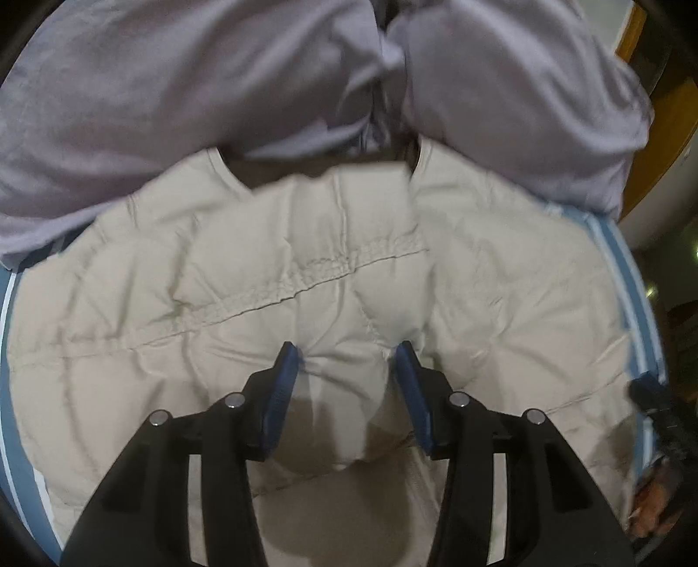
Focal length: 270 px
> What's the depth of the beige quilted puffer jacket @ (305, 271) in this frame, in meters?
about 0.123m
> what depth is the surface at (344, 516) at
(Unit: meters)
about 0.097m
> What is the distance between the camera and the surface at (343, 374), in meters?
about 0.113m
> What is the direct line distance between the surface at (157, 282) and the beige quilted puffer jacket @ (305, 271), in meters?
about 0.088m
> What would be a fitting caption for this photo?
A gripper reaches toward a pale, crumpled garment lying in front of grey-lilac cushions.
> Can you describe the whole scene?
A pale beige garment with stitched seams is spread out over a blue and white striped surface. Soft grey-lilac cushions or pillows sit behind it, and a black gripper with two blue-tinted fingertips reaches in from the bottom. At the right edge there is a darker, blurry area with some brown, wood-like material.
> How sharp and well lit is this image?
The image is somewhat soft and dimly lit, with dark, blurry areas near the right edge.
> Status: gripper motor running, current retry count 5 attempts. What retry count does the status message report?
5 attempts
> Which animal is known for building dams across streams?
The beaver
